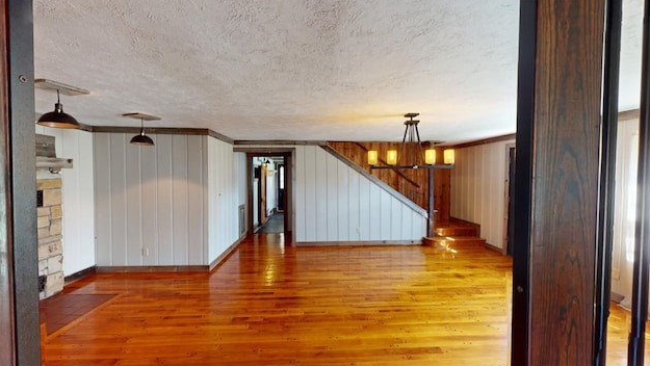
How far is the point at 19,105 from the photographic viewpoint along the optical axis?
2.03ft

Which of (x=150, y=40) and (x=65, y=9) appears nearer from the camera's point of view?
(x=65, y=9)

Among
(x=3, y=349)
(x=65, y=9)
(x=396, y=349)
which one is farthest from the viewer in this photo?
(x=396, y=349)

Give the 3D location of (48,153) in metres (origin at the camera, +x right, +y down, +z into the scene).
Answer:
(-3.59, -0.38, 3.71)

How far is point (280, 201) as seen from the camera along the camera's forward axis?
13945mm

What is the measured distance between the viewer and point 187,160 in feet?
15.3

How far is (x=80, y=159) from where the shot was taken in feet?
14.0

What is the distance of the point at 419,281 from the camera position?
428 centimetres

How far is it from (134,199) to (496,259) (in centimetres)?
637

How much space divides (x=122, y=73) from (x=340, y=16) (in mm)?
1747

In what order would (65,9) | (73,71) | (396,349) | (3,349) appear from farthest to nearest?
(396,349) > (73,71) > (65,9) > (3,349)

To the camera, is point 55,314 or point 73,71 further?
point 55,314

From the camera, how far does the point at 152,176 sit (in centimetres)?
463

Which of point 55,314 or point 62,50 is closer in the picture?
point 62,50

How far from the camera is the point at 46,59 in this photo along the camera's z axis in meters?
1.87

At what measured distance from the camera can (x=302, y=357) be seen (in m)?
2.48

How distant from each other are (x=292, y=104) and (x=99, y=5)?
1959 mm

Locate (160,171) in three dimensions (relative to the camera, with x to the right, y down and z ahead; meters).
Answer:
(-2.66, -0.19, 4.64)

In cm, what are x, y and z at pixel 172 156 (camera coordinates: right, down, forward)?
(-248, -43, 465)

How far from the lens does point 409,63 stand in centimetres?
201

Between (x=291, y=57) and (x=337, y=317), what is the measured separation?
8.69 ft

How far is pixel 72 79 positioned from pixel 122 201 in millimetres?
2848

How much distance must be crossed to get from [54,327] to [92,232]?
1916 millimetres
